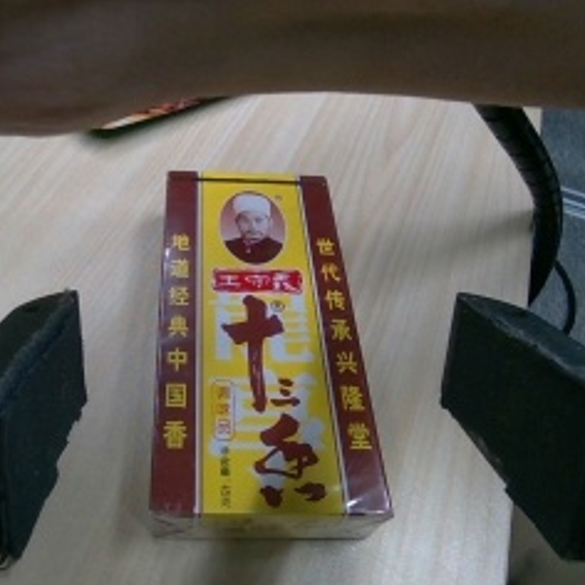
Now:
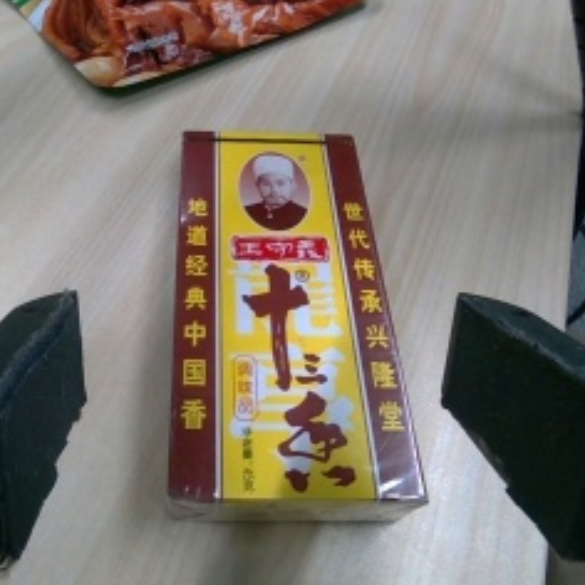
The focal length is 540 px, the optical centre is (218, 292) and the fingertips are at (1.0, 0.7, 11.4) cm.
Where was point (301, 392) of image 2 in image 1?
[275, 414]
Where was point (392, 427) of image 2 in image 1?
[360, 446]
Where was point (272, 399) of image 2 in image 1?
[248, 420]
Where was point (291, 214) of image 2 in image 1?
[267, 249]
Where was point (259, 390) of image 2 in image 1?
[236, 412]
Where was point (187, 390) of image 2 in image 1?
[169, 412]
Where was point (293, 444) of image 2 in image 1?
[268, 462]
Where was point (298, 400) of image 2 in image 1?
[273, 421]
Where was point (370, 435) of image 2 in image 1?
[339, 453]
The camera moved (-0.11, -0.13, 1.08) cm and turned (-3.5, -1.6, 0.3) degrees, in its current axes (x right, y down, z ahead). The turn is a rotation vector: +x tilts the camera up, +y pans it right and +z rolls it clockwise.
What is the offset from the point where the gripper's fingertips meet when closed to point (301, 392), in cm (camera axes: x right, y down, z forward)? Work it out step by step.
Same point in image 1: (275, 414)
Lens distortion: small
Without the rotation = (275, 414) rotated by (3.5, 1.6, -0.3) degrees = (290, 380)
Shift in y = 380 − 392 = -12 px
Pixels from centre = 380 − 292 = 88 px
Depth = (focal length × move down − pixels from centre × move ahead) / shift = (540 × (-0.13) − 88 × 1.08) / (-12) = (-70.2 − 95.04) / (-12) = -165.24 / (-12) = 13.8 cm
Right of the camera = (x − centre x) × depth / focal length = (301 − 218) × 13.8 / 540 = 2.1 cm
Down from the camera = (y − centre y) × depth / focal length = (392 − 292) × 13.8 / 540 = 2.6 cm
Offset = (right, down, depth) − fingertips = (2.1, 2.6, 13.8) − (1.0, 0.7, 11.4) = (1.1, 1.9, 2.4) cm
Is that point where the fingertips would close? no
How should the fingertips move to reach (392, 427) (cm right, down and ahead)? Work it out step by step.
Same point in image 1: (360, 446)
Lens distortion: small
Without the rotation = (360, 446) rotated by (3.5, 1.6, -0.3) degrees = (375, 411)
Shift in x = 375 − 392 = -17 px
Pixels from centre = 375 − 218 = 157 px
Depth = (focal length × move right − pixels from centre × move ahead) / shift = (540 × (-0.11) − 157 × 1.08) / (-17) = (-59.4 − 169.56) / (-17) = -228.96 / (-17) = 13.5 cm
Right of the camera = (x − centre x) × depth / focal length = (392 − 218) × 13.5 / 540 = 4.3 cm
Down from the camera = (y − centre y) × depth / focal length = (427 − 292) × 13.5 / 540 = 3.4 cm
Offset = (right, down, depth) − fingertips = (4.3, 3.4, 13.5) − (1.0, 0.7, 11.4) = (3.3, 2.7, 2.1) cm
Is that point where the fingertips would close? no
